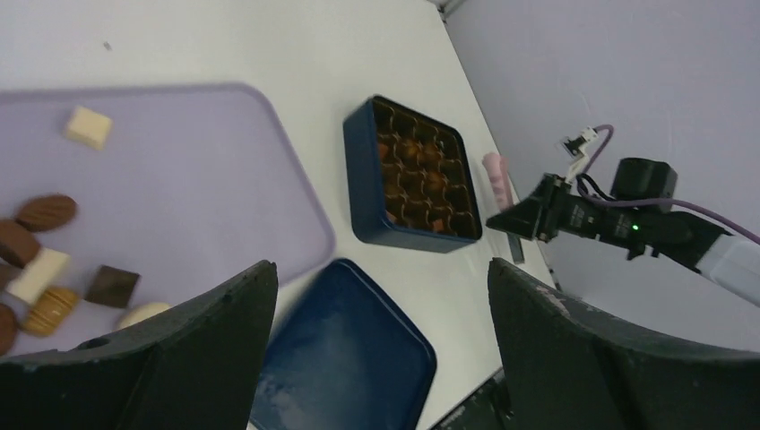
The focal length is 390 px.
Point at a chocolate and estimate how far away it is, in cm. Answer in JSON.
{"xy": [112, 287], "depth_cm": 27.4}
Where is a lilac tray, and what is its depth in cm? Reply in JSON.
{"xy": [194, 194], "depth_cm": 35.4}
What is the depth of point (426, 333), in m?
0.483
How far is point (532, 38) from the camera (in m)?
0.794
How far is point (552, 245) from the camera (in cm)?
83.1
